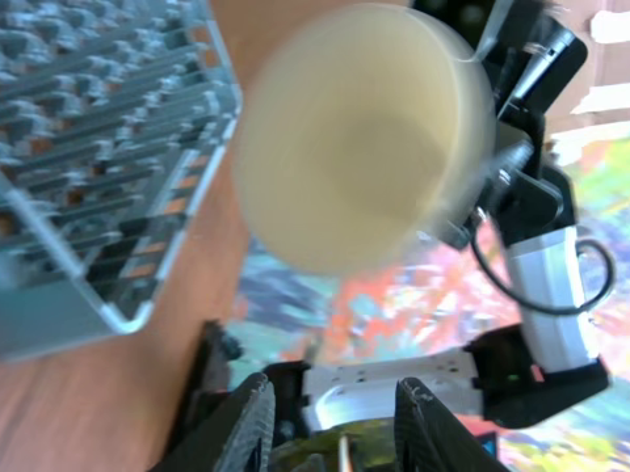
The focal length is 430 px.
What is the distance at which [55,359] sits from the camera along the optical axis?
374 millimetres

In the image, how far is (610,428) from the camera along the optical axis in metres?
1.007

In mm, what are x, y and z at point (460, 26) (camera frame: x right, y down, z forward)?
(72, -103, 206)

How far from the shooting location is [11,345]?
12.37 inches

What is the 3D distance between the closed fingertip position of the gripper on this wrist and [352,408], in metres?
0.395

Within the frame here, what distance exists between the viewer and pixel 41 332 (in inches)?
12.04

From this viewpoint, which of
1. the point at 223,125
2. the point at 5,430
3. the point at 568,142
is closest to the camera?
the point at 5,430

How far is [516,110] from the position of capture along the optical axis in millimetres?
284

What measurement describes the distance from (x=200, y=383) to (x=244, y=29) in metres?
0.621

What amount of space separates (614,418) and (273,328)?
871 mm

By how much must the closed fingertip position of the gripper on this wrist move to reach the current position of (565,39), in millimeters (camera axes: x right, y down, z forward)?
(156, -159, 168)

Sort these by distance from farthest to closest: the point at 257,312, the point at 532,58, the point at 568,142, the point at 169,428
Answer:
1. the point at 257,312
2. the point at 568,142
3. the point at 169,428
4. the point at 532,58

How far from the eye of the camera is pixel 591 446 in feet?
3.363

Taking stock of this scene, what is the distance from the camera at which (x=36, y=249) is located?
268 millimetres

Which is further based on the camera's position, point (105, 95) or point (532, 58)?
point (105, 95)

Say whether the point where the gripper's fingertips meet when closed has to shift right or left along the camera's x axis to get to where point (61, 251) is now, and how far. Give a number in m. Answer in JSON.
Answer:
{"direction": "left", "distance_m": 0.160}

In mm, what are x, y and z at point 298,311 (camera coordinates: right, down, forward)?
(-40, 192, 1087)

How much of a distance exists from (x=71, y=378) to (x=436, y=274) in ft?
2.660

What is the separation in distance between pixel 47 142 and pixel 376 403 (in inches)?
16.24

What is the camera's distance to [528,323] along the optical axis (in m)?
0.390

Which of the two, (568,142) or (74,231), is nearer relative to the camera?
(74,231)

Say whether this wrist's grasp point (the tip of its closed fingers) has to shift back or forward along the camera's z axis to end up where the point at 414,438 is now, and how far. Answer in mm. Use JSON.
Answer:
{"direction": "back", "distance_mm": 20}

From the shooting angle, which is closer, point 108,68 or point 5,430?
point 5,430

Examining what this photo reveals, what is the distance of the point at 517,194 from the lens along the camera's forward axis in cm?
29.4

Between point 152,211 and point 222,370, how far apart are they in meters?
0.269

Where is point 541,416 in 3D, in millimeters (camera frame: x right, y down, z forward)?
(229, 182, 417)

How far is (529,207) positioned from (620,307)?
862mm
